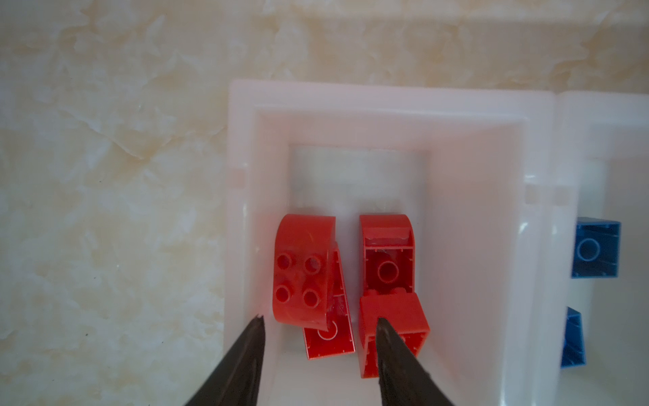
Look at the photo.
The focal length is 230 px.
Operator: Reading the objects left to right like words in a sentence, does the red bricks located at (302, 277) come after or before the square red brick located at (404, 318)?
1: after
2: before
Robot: 2: before
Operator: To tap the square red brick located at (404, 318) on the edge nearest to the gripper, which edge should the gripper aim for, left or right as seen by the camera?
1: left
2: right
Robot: 1: left
